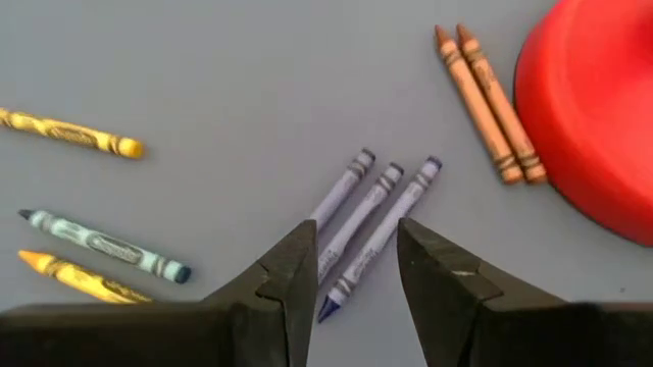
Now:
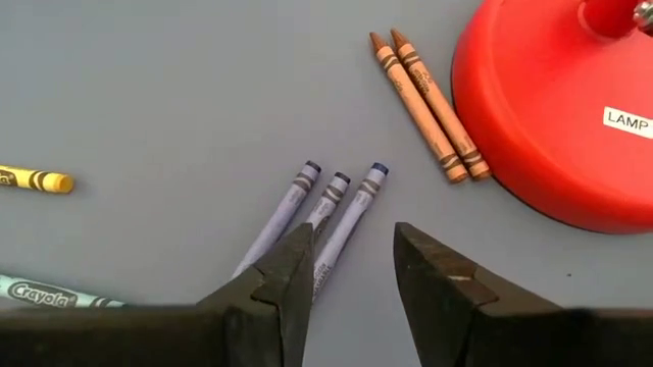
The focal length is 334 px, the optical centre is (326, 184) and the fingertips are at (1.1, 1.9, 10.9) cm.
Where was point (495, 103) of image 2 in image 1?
[560, 107]
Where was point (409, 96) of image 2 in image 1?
[470, 93]
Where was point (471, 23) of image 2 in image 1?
[542, 24]
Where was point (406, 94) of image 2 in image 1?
[467, 91]
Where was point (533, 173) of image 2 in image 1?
[593, 182]
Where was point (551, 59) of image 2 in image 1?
[625, 66]
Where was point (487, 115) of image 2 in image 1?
[548, 118]
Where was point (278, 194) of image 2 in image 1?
[332, 177]
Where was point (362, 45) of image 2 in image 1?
[427, 38]
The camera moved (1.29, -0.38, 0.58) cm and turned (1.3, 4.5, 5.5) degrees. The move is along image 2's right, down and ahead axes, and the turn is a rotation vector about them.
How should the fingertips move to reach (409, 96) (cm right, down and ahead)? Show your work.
Same point in image 1: (470, 93)
Lens distortion: small
Without the rotation = (470, 93) rotated by (-1.3, -4.5, -5.5) degrees = (431, 92)
Parallax in x = 431 - 409 = 22 px
Pixels from centre = 431 - 326 = 105 px
Depth = (focal length · move right - pixels from centre · move ahead) / parallax = (334 · 1.29 - 105 · 0.58) / 22 = (430.86 - 60.9) / 22 = 369.96 / 22 = 16.8 cm
Right of the camera = (x - centre x) · depth / focal length = (409 - 326) · 16.8 / 334 = 4.2 cm
Down from the camera = (y - centre y) · depth / focal length = (96 - 184) · 16.8 / 334 = -4.4 cm
From the fingertips = (right, down, depth) - fingertips = (4.2, -4.4, 16.8) - (1.1, 1.9, 10.9) = (3.1, -6.3, 5.9) cm
Would closing now pinch that exact spot? no
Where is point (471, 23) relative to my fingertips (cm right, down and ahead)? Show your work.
Same point in image 1: (542, 24)
Lens distortion: small
Without the rotation = (542, 24) rotated by (-1.3, -4.5, -5.5) degrees = (490, 22)
Parallax in x = 490 - 471 = 19 px
Pixels from centre = 490 - 326 = 164 px
Depth = (focal length · move right - pixels from centre · move ahead) / parallax = (334 · 1.29 - 164 · 0.58) / 19 = (430.86 - 95.12) / 19 = 335.74 / 19 = 17.7 cm
Right of the camera = (x - centre x) · depth / focal length = (471 - 326) · 17.7 / 334 = 7.7 cm
Down from the camera = (y - centre y) · depth / focal length = (23 - 184) · 17.7 / 334 = -8.5 cm
From the fingertips = (right, down, depth) - fingertips = (7.7, -8.5, 17.7) - (1.1, 1.9, 10.9) = (6.6, -10.4, 6.8) cm
Would closing now pinch that exact spot? no
